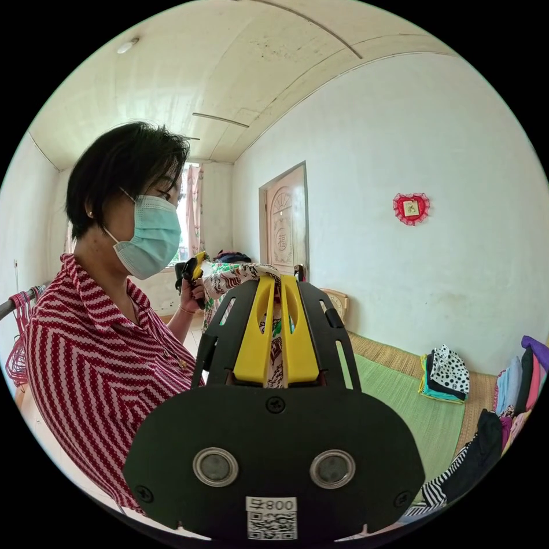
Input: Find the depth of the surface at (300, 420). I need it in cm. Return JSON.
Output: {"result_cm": 3.8}
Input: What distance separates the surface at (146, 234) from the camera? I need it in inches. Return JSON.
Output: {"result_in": 10.0}
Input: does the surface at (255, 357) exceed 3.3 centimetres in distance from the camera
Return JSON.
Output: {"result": true}
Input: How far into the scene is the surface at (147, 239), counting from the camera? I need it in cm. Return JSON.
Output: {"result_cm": 25.8}
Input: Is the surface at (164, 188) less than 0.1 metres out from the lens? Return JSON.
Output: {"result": false}
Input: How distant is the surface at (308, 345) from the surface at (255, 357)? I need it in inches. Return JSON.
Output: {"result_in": 1.0}
